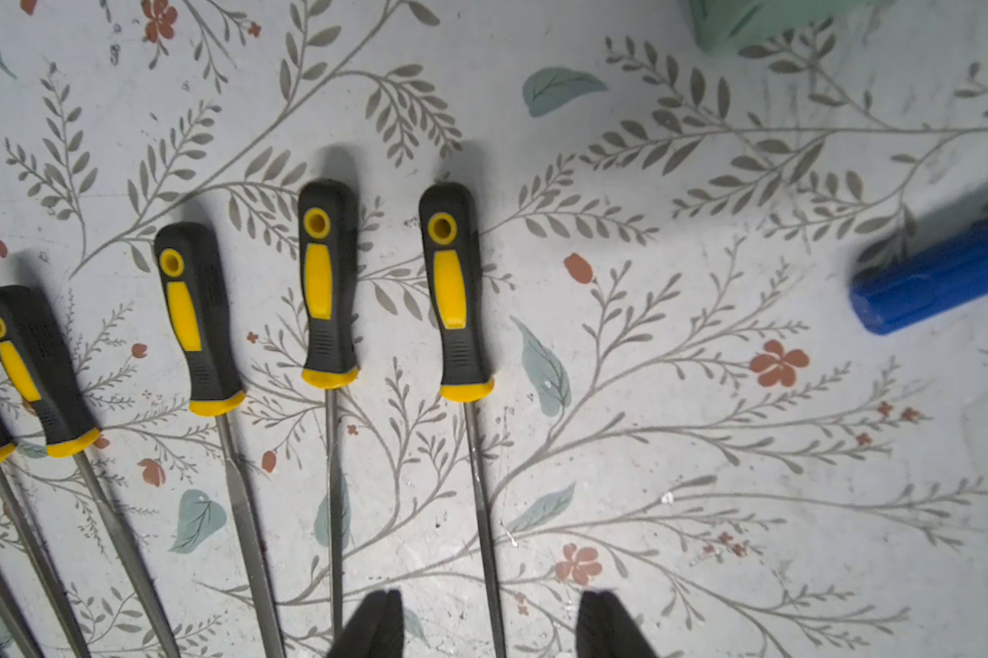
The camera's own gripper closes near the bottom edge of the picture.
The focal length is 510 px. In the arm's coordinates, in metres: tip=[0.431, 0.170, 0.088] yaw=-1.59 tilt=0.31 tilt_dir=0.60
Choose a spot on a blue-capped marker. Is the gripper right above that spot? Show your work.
Blue-capped marker: pixel (950, 274)
Spot straight below the gripper: (543, 432)
Error right in the picture ≈ 0.103 m
Error up in the picture ≈ 0.056 m
Picture right, in the arm's axes = (cos(yaw), sin(yaw)) = (cos(-1.59), sin(-1.59)) = (-0.019, -1.000)
Picture up, in the arm's axes = (-sin(yaw), cos(yaw)) = (1.000, -0.019)
Move = error right * picture right + error up * picture up = 0.103 * (-0.019, -1.000) + 0.056 * (1.000, -0.019) = (0.054, -0.104) m
New position = tip + move = (0.431, 0.170) + (0.054, -0.104) = (0.485, 0.066) m
Length of the move = sqrt(0.054^2 + (-0.104)^2) = 0.117 m
Lined up (within 0.02 m)? 0.117 >= 0.02, so no
